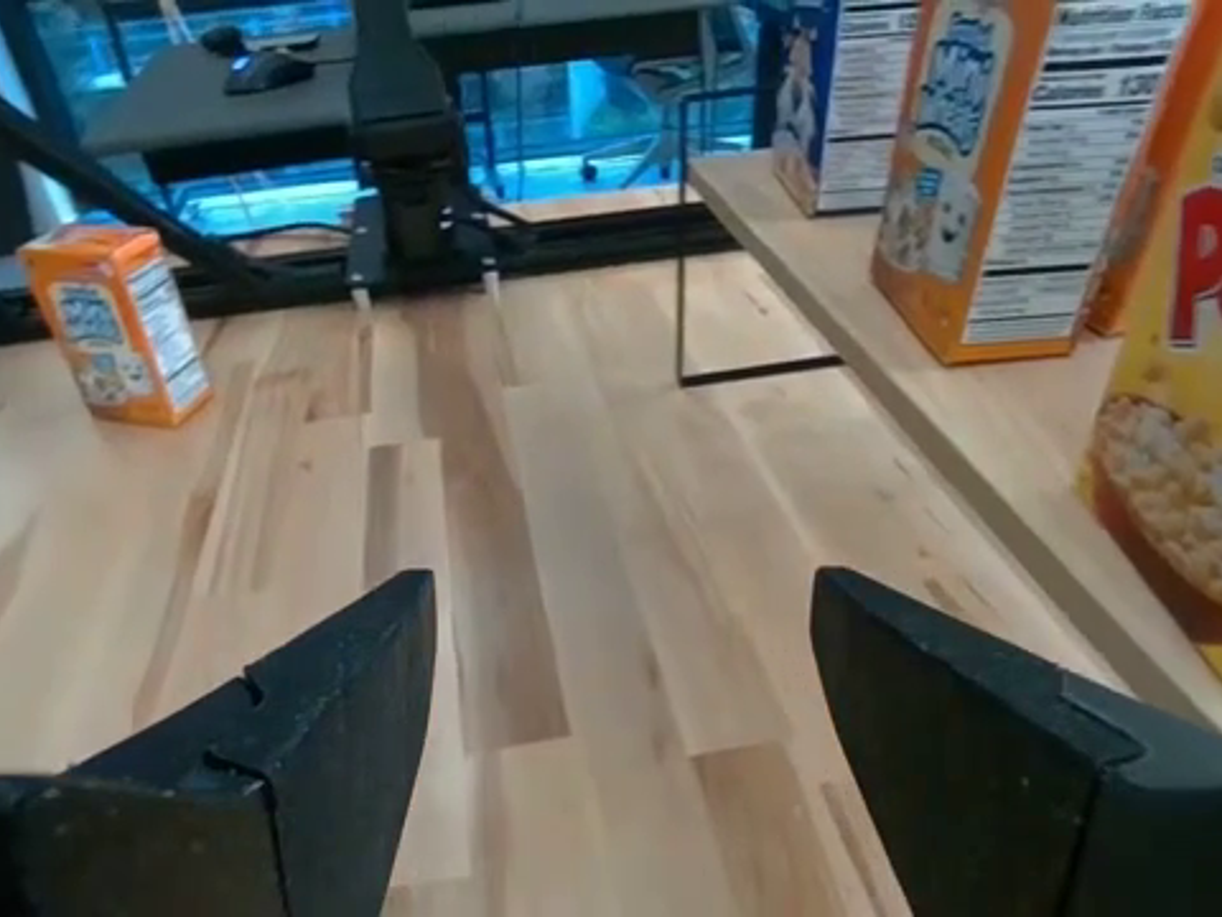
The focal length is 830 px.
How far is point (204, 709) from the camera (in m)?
0.069
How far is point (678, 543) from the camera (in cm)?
42.4
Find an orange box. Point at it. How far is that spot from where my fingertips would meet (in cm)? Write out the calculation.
Where the fingertips would meet: at (636, 599), depth ≈ 10.9 cm
Orange box: at (95, 266), depth ≈ 48.4 cm
Forward = object depth − fingertip depth = 48.4 − 10.9 = 37.5 cm
Right of the fingertips ≈ -28.3 cm
Down from the fingertips ≈ -13.2 cm
Distance = √(forward² + right² + down²) = √(37.5² + (-28.3)² + (-13.2)²) = 48.8 cm
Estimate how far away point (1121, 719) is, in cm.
6.5
